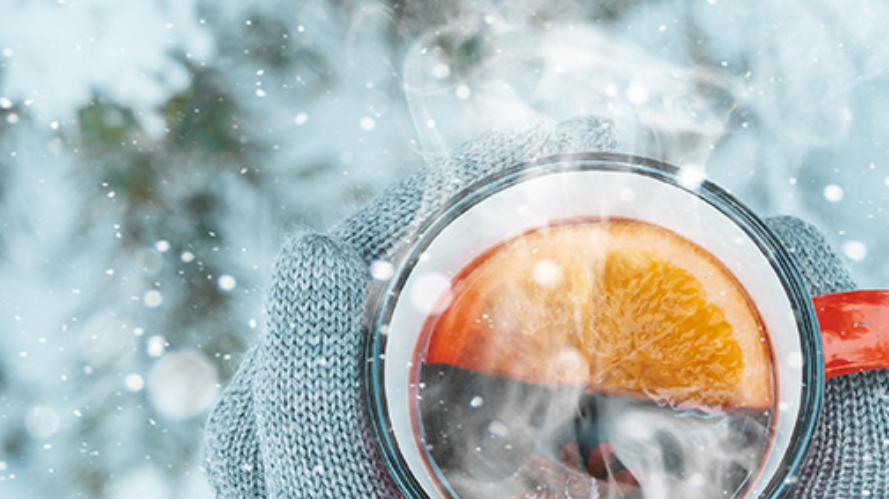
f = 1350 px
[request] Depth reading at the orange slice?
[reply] Approximately 0.28 m.
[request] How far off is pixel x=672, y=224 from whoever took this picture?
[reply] Maybe 0.27 m.
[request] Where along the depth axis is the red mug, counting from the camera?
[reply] 0.27 m from the camera.
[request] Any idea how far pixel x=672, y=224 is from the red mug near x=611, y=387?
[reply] Roughly 0.04 m.
